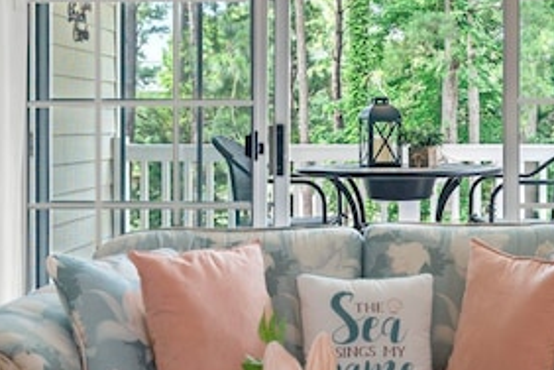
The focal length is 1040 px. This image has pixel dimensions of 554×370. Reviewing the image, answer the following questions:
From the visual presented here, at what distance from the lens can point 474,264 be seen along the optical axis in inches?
110

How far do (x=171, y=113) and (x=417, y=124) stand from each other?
4560 mm

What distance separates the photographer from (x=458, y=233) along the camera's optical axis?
2.99 m

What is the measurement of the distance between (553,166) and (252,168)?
4.43ft

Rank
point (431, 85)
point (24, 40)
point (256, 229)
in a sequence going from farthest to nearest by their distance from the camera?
1. point (431, 85)
2. point (24, 40)
3. point (256, 229)

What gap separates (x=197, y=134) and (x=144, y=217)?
39 centimetres

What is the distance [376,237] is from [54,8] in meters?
1.80

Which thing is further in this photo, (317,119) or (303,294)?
(317,119)

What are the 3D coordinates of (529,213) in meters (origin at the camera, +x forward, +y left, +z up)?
(4.00, -0.98, -0.11)

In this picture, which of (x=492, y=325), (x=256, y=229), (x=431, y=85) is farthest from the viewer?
(x=431, y=85)

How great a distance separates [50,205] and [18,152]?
0.26 metres

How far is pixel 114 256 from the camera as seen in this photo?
3013 millimetres

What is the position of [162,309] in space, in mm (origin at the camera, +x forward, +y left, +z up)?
(2658, 279, -306)

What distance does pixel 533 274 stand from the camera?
261 centimetres

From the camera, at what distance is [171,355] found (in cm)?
263

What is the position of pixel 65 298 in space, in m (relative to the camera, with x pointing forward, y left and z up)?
(2.66, 0.51, -0.27)

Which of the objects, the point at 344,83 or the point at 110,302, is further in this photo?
the point at 344,83

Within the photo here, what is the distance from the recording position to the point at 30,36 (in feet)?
13.5

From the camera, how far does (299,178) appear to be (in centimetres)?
593

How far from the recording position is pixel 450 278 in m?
2.91

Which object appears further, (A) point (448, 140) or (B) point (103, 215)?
(A) point (448, 140)

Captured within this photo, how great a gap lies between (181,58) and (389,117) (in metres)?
1.52

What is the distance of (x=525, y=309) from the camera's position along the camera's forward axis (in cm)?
255
